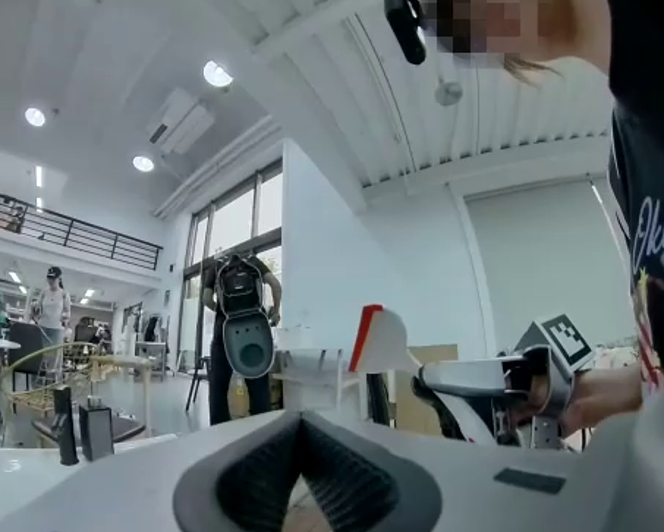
> Seen from the camera, which is farther off, the squeegee @ 384,346 or the spot at pixel 233,220?
The farther one is the spot at pixel 233,220.
> What's the distance from my viewpoint to the spot at pixel 279,97?
4.4 feet or so.
> checking depth order, the spot at pixel 271,115 or the spot at pixel 263,156 nearer the camera?
The spot at pixel 271,115 is the nearer one.
> Compare the depth of the spot at pixel 327,120 and the spot at pixel 242,123. Which is farther?
The more distant is the spot at pixel 242,123.
> Checking: how far is the squeegee @ 384,346 from the spot at pixel 279,97?
Close to 5.7 feet.
> What is the depth value of the spot at pixel 286,397?
I'd say 7.5 feet.
